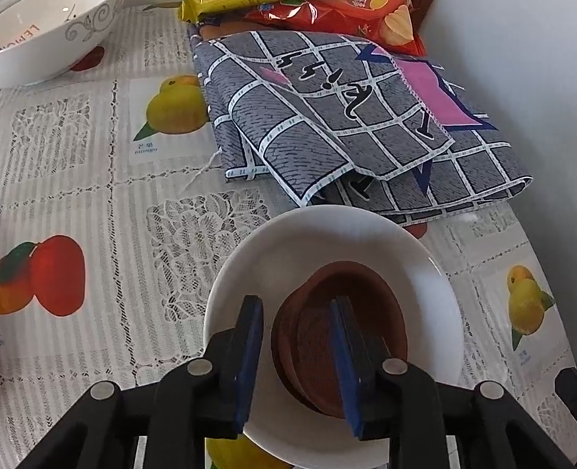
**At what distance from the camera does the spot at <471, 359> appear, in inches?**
Depth: 7.7 in.

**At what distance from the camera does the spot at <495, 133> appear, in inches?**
Depth: 10.0 in.

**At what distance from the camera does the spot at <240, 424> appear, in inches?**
Depth: 2.7 in.

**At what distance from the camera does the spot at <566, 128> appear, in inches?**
Depth: 11.0 in.

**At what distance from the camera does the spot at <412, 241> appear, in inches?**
Depth: 6.2 in.

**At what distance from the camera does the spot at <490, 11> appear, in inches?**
Depth: 12.4 in.

